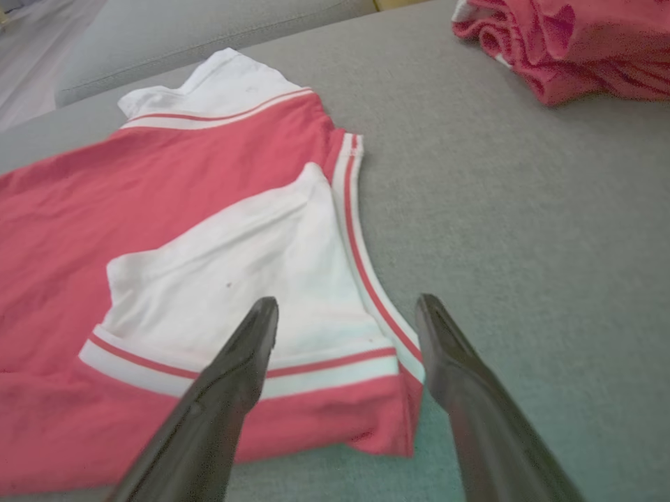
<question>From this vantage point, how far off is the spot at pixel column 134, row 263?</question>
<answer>19.7 centimeters</answer>
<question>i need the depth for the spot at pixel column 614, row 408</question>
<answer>12.9 centimeters</answer>
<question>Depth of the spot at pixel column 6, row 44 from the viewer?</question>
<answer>231.6 centimeters</answer>
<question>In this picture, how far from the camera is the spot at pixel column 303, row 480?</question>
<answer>13.9 centimeters</answer>
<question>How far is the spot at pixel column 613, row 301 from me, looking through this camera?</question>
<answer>15.1 centimeters</answer>
